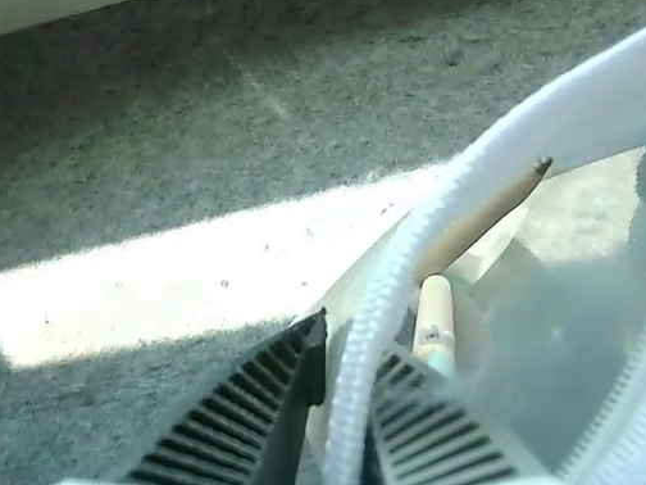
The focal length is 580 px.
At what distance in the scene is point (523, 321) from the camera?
0.857 ft

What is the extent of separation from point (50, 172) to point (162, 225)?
0.09 m

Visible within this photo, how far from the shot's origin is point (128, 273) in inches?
12.96

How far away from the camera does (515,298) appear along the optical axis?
0.27m

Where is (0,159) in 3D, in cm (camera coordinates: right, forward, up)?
(-21.1, 38.9, 5.4)

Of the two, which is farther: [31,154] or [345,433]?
[31,154]

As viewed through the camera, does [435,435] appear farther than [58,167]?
No

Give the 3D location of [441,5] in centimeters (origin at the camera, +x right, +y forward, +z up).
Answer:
(7.6, 37.1, 15.2)

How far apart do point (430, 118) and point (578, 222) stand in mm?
105

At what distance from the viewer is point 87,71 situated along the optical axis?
1.344 feet

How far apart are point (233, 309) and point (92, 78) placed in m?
0.21

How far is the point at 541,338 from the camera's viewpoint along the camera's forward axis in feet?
0.84

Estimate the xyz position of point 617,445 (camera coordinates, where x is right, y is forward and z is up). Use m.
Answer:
(0.044, 0.085, -0.030)

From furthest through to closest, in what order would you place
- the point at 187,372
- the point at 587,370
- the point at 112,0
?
the point at 112,0
the point at 187,372
the point at 587,370

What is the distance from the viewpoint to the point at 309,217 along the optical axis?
0.32m

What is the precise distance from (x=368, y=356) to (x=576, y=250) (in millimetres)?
210

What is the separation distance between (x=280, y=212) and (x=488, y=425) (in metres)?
0.25

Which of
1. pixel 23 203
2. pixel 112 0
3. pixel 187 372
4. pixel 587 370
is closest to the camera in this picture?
pixel 587 370

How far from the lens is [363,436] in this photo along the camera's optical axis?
0.10 metres

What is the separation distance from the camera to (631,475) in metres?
0.08

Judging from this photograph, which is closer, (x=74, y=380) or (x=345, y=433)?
(x=345, y=433)

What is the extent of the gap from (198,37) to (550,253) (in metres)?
0.28

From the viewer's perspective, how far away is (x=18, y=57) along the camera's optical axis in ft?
1.42
